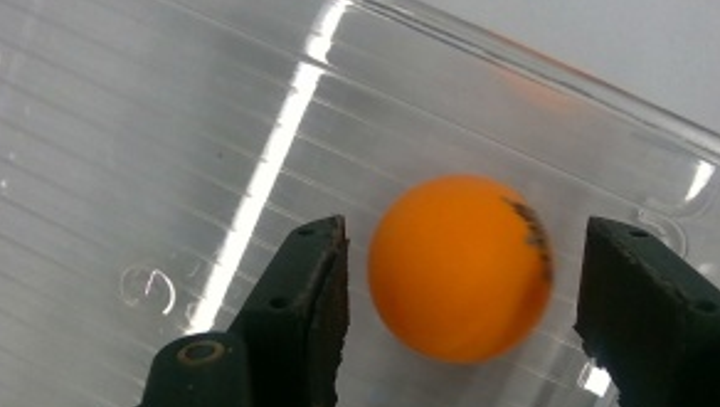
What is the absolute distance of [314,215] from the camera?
0.15 metres

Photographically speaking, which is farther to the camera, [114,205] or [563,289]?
[114,205]

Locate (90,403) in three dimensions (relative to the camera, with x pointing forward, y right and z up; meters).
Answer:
(0.169, -0.081, -0.061)

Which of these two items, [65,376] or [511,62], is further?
[65,376]

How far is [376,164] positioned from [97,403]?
0.11 m

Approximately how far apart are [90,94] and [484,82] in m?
0.11

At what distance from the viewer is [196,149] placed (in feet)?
0.52

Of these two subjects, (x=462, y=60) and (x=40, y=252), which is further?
(x=40, y=252)

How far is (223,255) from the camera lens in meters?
0.16

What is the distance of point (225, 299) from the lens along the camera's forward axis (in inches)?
6.22

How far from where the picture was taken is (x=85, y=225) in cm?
16.7

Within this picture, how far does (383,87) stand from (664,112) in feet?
0.24

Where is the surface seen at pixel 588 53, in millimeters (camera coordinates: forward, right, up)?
(136, 60, 40)

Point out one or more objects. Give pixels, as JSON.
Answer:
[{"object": "clear plastic tray", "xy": [637, 114]}, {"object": "orange ball", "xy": [457, 267]}]

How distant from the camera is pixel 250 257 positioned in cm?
15.6

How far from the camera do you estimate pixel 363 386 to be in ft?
0.50

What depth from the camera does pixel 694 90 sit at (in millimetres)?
130

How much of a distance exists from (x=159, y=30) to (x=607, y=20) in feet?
0.40
